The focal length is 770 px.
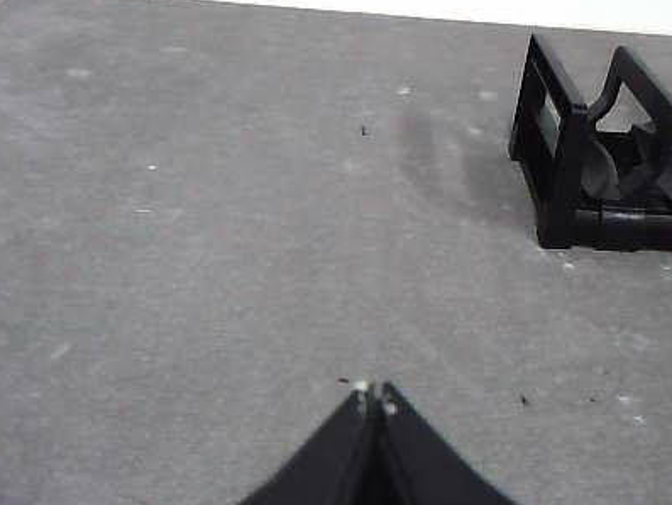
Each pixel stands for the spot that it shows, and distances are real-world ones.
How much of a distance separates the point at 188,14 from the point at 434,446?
66.4 centimetres

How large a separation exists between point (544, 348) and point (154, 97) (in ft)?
1.097

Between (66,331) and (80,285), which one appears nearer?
(66,331)

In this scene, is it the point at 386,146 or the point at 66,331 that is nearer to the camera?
the point at 66,331

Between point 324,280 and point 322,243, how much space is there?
3.3 cm

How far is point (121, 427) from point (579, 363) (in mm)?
186

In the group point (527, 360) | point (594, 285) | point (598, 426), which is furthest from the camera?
point (594, 285)

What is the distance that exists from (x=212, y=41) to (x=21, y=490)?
0.461 m

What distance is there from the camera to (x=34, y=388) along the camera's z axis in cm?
29.7

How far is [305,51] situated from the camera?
637 mm

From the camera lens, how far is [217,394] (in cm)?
29.8

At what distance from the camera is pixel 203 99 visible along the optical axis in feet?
1.772

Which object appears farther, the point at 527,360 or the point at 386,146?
the point at 386,146

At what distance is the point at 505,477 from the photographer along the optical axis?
0.270 meters

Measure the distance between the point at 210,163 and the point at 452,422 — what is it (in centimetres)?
23.6

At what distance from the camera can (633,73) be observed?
432 mm

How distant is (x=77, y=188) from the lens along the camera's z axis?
425mm

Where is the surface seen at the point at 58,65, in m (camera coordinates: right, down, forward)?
(-0.203, -0.138, 0.579)

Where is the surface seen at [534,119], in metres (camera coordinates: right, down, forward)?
(0.119, -0.080, 0.456)

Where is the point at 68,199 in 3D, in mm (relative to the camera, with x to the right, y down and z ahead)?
(-141, -28, 416)

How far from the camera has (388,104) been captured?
0.550 m

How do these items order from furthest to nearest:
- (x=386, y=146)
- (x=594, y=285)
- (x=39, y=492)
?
(x=386, y=146), (x=594, y=285), (x=39, y=492)

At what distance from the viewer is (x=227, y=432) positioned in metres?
0.282
